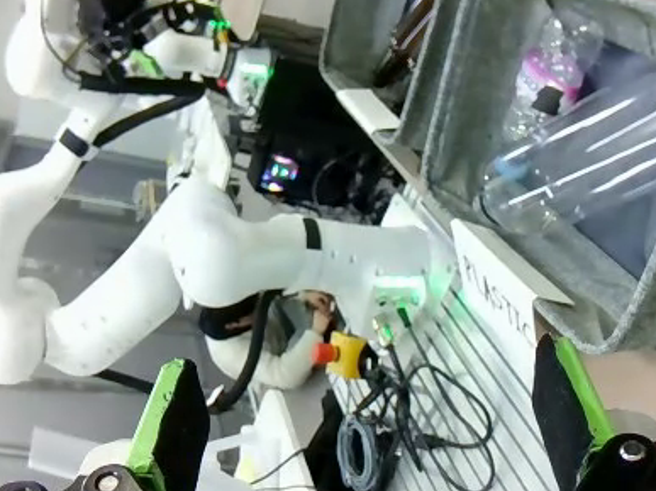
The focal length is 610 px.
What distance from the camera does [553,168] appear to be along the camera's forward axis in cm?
53.2

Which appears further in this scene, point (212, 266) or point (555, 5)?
point (212, 266)

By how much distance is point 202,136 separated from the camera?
2.287 metres

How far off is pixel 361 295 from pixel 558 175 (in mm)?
475

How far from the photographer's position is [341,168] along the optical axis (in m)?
2.692

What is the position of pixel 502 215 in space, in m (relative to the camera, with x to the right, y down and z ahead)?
(0.160, -0.027, 0.551)

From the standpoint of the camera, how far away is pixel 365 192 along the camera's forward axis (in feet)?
8.452

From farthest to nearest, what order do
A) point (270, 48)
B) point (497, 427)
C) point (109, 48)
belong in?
point (270, 48) → point (497, 427) → point (109, 48)

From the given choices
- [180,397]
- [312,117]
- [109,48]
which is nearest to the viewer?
[180,397]

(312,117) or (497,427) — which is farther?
(312,117)

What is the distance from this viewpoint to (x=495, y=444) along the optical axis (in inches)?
30.06

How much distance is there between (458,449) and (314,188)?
6.674 ft

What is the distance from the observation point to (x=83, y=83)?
67.2cm

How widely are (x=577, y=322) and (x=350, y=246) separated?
539mm

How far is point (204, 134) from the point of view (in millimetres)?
2286

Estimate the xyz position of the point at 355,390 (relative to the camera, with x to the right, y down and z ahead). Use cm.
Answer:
(4.8, 26.1, 109.3)

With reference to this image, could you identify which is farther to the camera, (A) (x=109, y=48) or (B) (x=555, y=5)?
(A) (x=109, y=48)

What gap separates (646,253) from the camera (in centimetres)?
43.1

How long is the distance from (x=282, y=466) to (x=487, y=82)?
2.601ft

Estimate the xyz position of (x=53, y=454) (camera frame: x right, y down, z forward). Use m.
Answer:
(-0.411, 0.315, 0.828)

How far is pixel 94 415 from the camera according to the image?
377.5 cm

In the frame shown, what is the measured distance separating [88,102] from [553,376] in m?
0.703

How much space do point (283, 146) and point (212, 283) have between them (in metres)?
1.849
